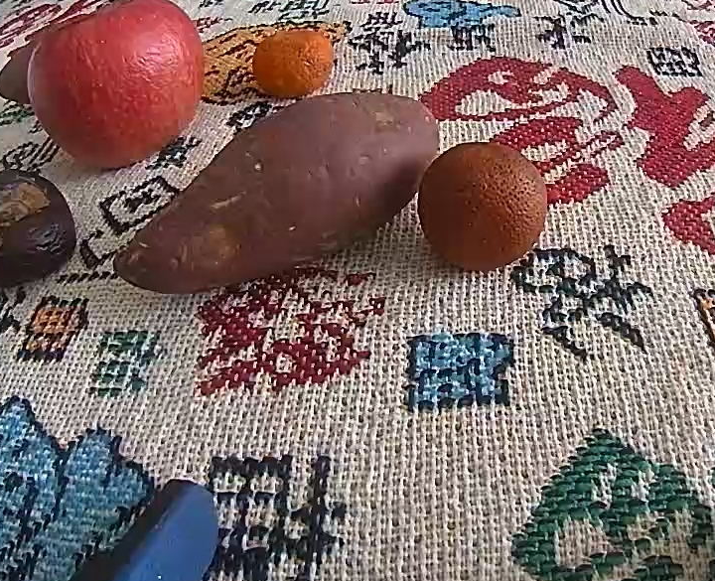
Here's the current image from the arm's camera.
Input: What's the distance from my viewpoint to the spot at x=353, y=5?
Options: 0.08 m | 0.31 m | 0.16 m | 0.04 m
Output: 0.31 m
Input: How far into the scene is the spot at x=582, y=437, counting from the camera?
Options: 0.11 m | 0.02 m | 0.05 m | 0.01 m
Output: 0.11 m
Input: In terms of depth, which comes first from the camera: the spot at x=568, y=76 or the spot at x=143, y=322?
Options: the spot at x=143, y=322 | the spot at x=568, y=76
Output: the spot at x=143, y=322
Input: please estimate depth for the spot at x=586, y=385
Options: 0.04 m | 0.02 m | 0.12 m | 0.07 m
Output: 0.12 m
